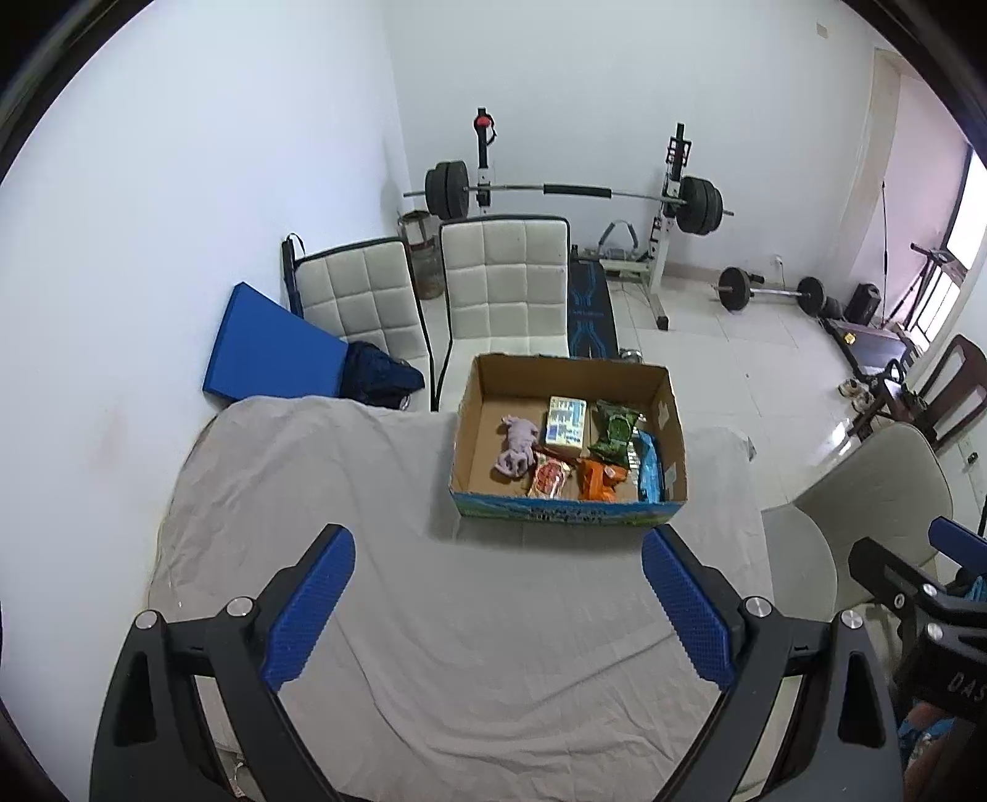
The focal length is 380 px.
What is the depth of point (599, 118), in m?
1.454
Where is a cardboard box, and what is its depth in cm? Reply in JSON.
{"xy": [505, 385], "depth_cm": 65.7}
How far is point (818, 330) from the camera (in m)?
1.882
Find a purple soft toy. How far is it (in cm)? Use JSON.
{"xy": [516, 461], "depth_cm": 55.8}
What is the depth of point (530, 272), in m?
1.073
